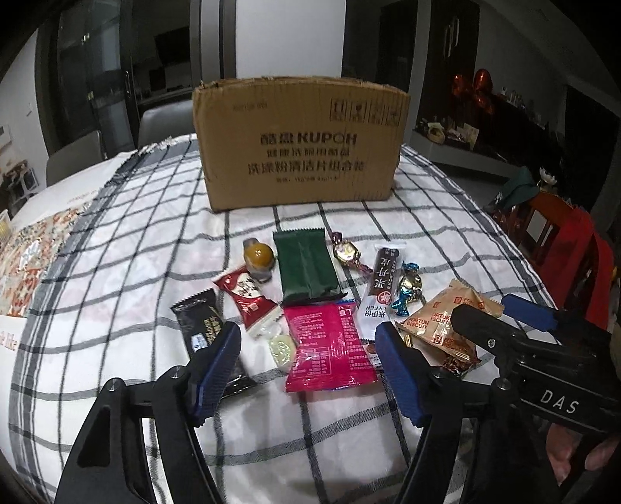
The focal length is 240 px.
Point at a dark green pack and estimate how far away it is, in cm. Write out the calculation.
Location: (306, 269)
Opposite edges: (279, 269), (332, 262)
Span in the image = √((332 - 279)² + (269 - 262)²) = 53 px
True span ≈ 4.7 cm
Distance = focal length × true span / span in the image = 240 × 4.7 / 53 = 21.3 cm
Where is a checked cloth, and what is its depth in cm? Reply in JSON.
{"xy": [116, 271], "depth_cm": 20.5}
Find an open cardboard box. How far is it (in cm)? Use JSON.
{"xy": [300, 143], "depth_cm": 22.8}
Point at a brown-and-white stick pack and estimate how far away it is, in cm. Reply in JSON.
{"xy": [382, 287], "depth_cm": 18.7}
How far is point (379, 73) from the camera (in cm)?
239.7
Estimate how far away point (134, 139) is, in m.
1.13
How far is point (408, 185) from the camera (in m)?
0.35
